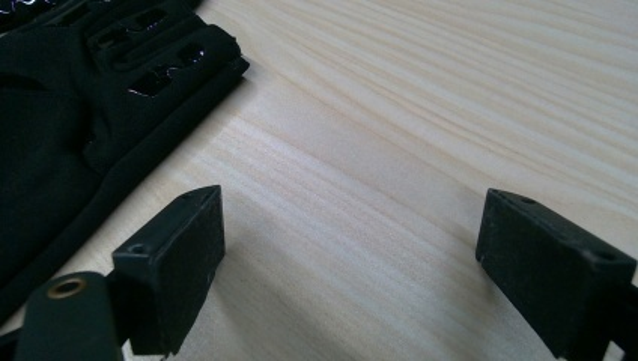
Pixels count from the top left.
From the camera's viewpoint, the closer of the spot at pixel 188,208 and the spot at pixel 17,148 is the spot at pixel 188,208.
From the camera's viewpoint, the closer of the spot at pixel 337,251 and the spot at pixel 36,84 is the spot at pixel 337,251.
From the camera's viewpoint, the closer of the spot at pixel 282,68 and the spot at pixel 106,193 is the spot at pixel 106,193.
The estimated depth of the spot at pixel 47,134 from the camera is 4.7in.
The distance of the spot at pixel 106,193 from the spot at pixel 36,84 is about 2.4in.
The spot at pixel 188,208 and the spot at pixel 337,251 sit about 1.9in from each other.
